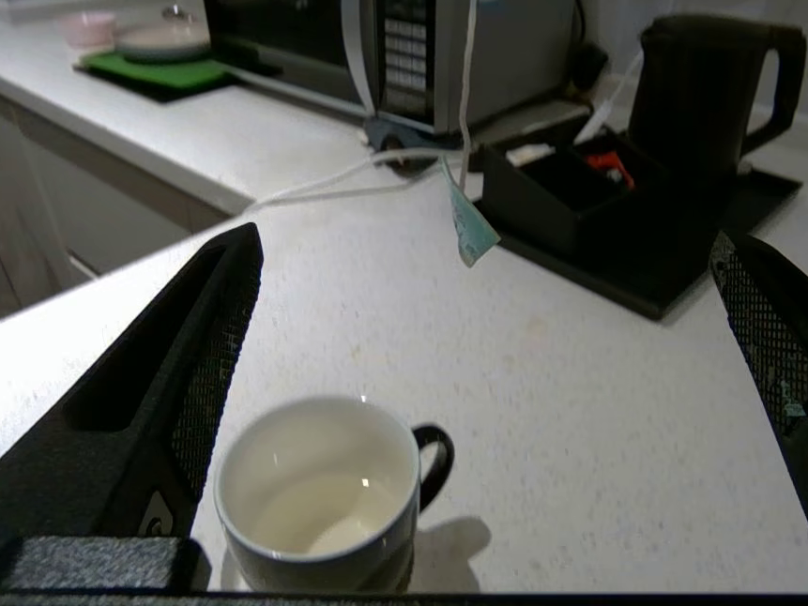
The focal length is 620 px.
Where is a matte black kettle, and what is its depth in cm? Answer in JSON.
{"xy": [706, 51], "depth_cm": 58.5}
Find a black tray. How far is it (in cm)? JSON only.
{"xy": [644, 279], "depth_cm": 54.1}
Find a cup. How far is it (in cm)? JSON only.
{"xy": [322, 490], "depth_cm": 29.8}
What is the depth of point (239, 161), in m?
0.76
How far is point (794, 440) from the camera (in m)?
0.10
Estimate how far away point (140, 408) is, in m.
0.09
